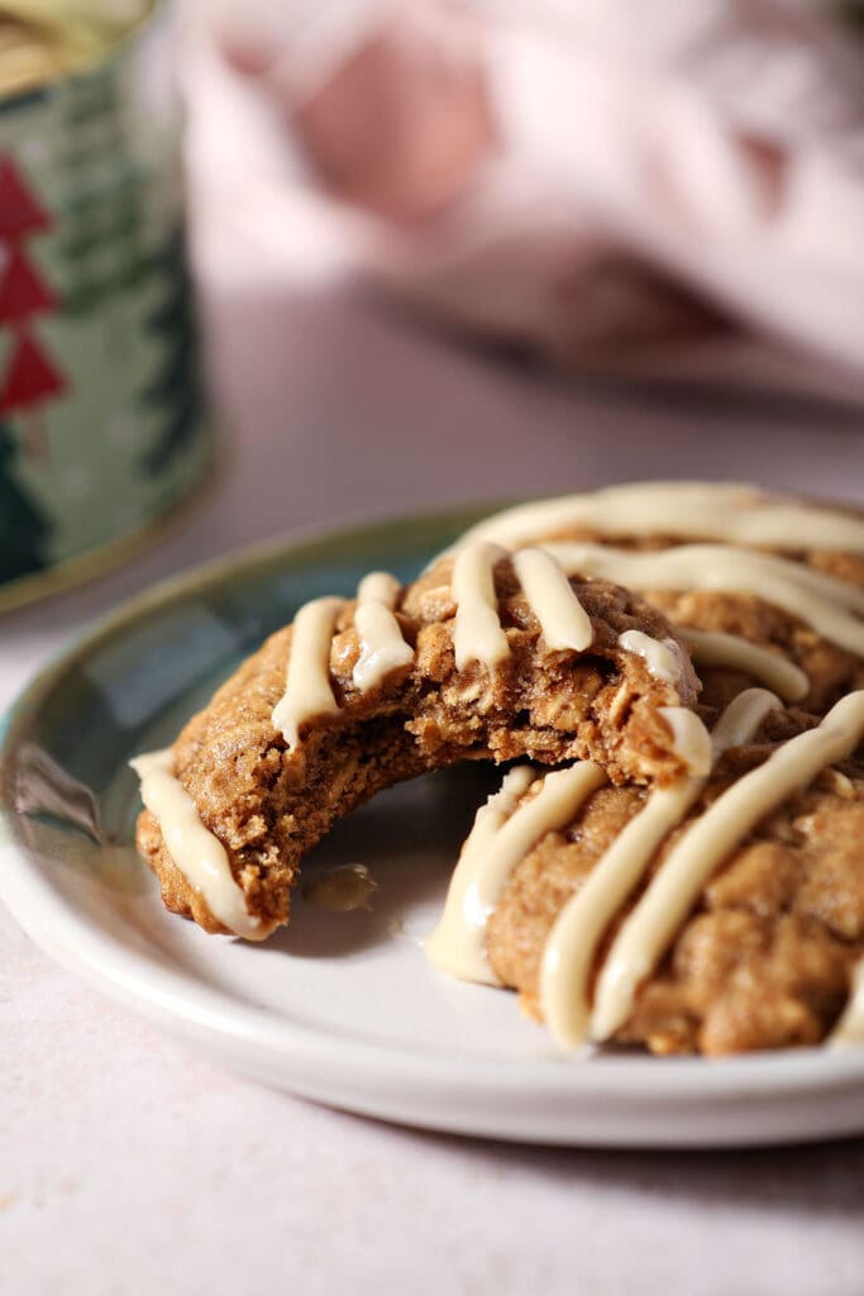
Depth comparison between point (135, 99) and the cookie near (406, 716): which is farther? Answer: Farther: point (135, 99)
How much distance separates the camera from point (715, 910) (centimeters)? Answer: 29.1 cm or so.
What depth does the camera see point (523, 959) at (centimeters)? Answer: 29.6 cm from the camera.
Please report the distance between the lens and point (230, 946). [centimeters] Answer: The depth is 31.7 cm.
